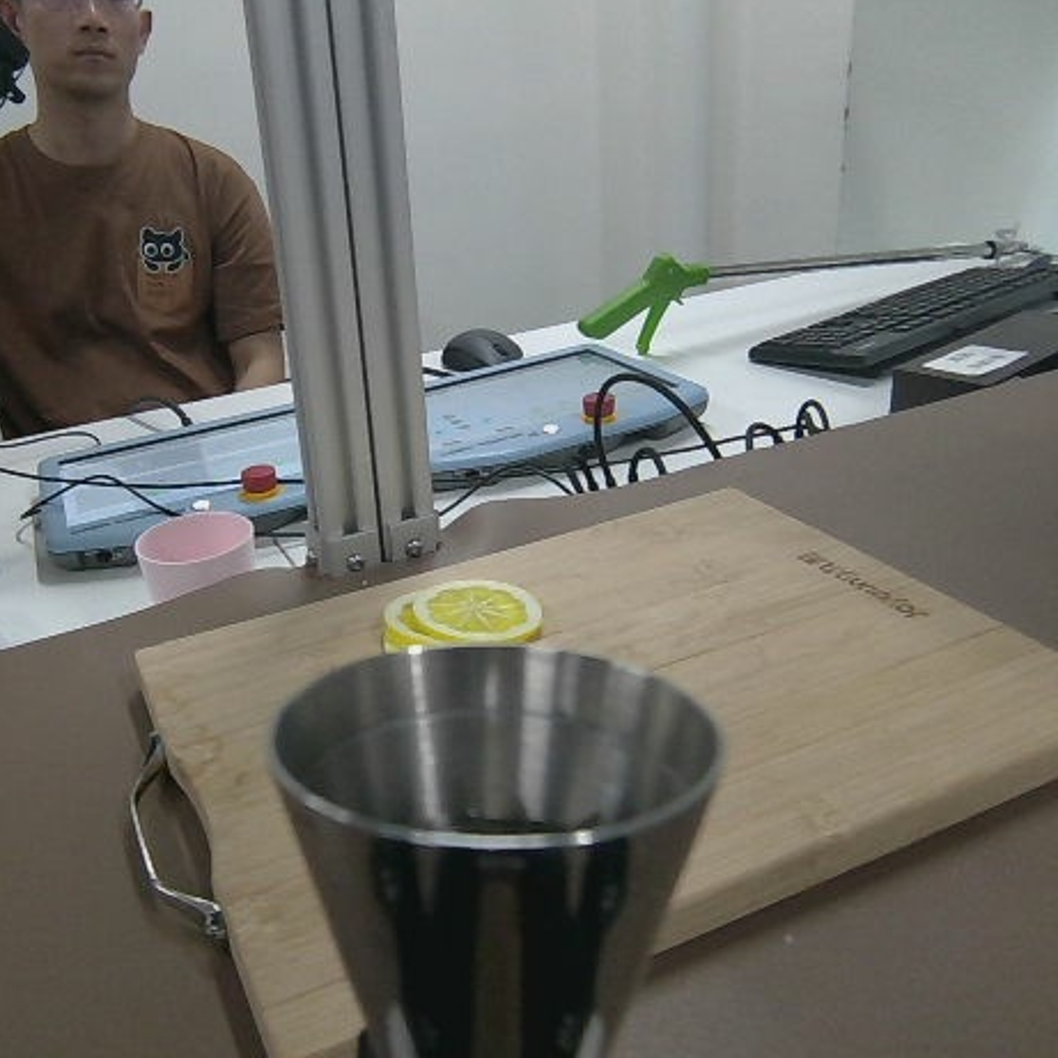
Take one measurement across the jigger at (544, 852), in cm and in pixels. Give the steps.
Real span ≈ 5.8 cm
Opposite edges: (304, 852), (687, 852)
Span in pixels = 687 - 304 = 383 px
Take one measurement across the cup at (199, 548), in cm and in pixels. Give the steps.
Real span ≈ 7.6 cm
Opposite edges: (143, 568), (253, 529)
Span in pixels = √((253 - 143)² + (568 - 529)²) = 117 px
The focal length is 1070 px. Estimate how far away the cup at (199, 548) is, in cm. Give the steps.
Depth = focal length × real span / span in pixels = 1070 × 7.6 / 117 = 69.5 cm
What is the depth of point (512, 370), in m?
1.13
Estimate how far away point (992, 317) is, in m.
1.18
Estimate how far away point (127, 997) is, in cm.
32.6
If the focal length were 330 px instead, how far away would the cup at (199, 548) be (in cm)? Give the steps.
Depth = focal length × real span / span in pixels = 330 × 7.6 / 117 = 21.4 cm
